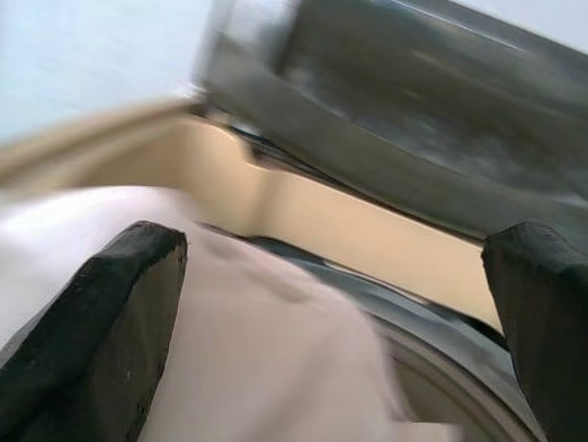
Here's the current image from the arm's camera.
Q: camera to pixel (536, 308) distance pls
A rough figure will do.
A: Roughly 0.07 metres from the viewpoint.
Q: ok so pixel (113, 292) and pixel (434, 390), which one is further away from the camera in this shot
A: Pixel (434, 390), it's more distant.
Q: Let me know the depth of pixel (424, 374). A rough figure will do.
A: 0.41 metres, roughly.
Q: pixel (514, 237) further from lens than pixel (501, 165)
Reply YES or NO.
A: NO
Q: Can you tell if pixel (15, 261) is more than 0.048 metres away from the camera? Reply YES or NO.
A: YES
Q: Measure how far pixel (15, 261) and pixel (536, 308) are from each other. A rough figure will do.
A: Around 0.10 metres, point to point.
